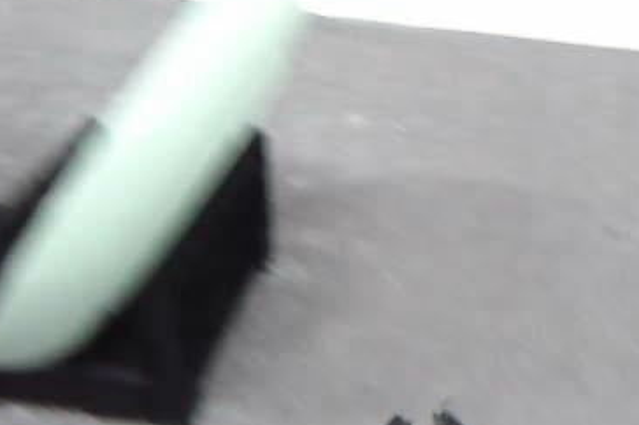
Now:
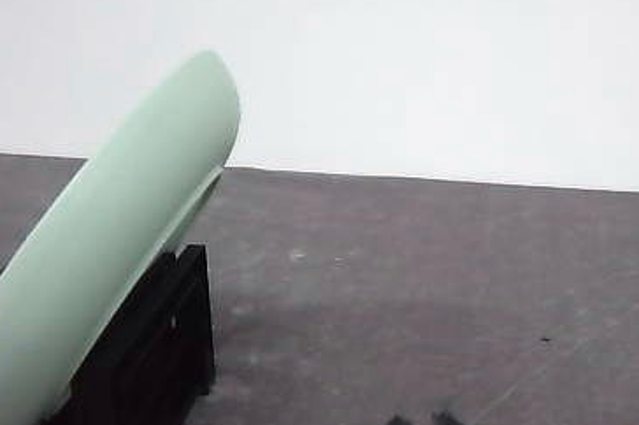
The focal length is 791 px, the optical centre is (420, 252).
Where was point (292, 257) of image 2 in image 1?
[352, 122]
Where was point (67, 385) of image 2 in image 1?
[127, 286]
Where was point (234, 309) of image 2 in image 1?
[291, 181]
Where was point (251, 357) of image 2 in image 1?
[308, 235]
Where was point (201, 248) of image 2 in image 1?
[255, 131]
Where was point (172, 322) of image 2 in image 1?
[230, 211]
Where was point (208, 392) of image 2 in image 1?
[264, 270]
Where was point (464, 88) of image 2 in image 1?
out of view
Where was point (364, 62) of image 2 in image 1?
out of view
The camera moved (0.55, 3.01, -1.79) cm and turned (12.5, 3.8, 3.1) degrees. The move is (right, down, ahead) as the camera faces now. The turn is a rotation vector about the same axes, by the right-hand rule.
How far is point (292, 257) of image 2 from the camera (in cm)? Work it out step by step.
Same point in image 1: (352, 122)
Lens distortion: small
Corrected for the turn = (352, 122) rotated by (-12.5, -3.8, -3.1) degrees = (297, 301)
Shift in y = 301 - 257 = 44 px
Pixels from centre = 301 - 252 = 49 px
Depth = (focal length · move down - pixels from centre · move ahead) / shift = (791 · 3.01 - 49 · (-1.79)) / 44 = (2380.91 - (-87.71)) / 44 = 2468.62 / 44 = 56.1 cm
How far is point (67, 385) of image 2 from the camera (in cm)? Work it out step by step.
Same point in image 1: (127, 286)
Lens distortion: small
Corrected for the turn = (127, 286) rotated by (-12.5, -3.8, -3.1) degrees = (61, 486)
Shift in y = 486 - 385 = 101 px
Pixels from centre = 486 - 252 = 234 px
Depth = (focal length · move down - pixels from centre · move ahead) / shift = (791 · 3.01 - 234 · (-1.79)) / 101 = (2380.91 - (-418.86)) / 101 = 2799.77 / 101 = 27.7 cm
